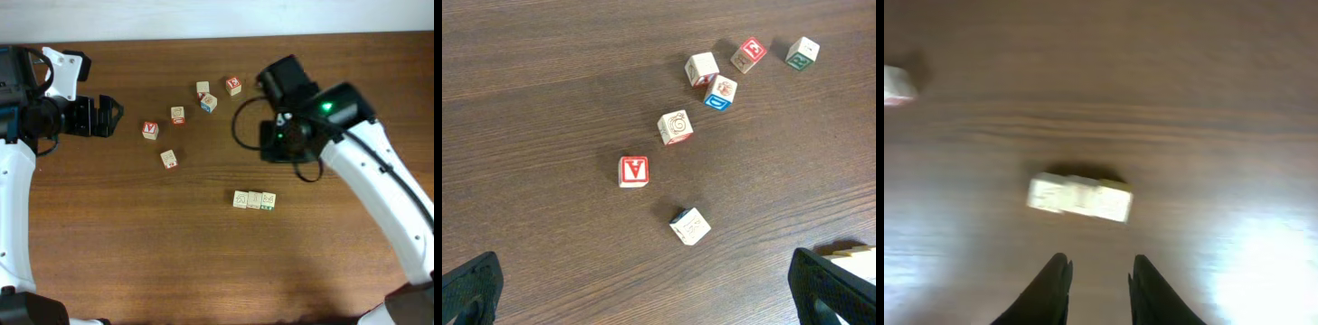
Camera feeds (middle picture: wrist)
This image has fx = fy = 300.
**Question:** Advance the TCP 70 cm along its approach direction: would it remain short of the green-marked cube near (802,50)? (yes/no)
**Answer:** no

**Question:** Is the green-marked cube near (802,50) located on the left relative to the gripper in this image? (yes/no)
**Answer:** no

